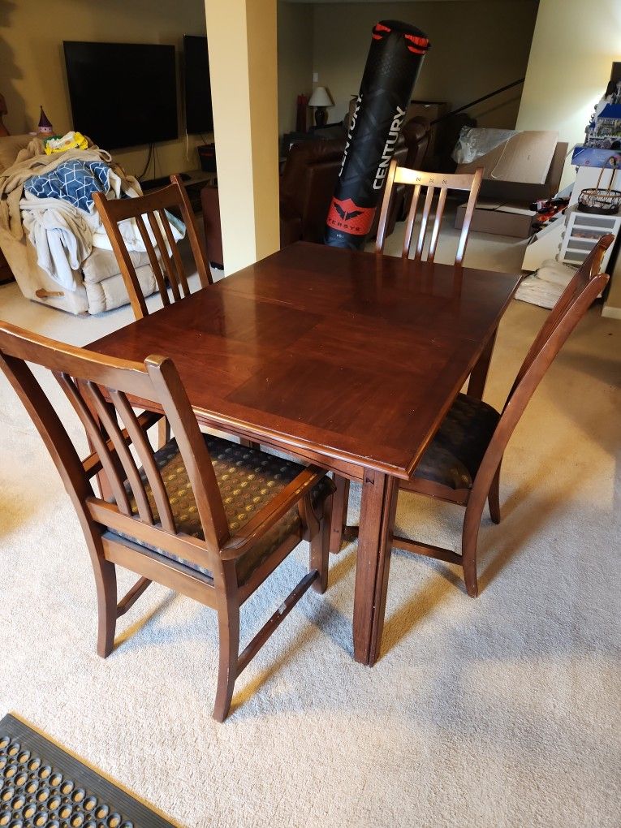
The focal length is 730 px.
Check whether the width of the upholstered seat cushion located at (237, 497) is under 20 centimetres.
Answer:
no
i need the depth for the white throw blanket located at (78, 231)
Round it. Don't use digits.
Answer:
three hundred thirty-five centimetres
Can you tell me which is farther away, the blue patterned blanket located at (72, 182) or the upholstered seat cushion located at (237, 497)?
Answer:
the blue patterned blanket
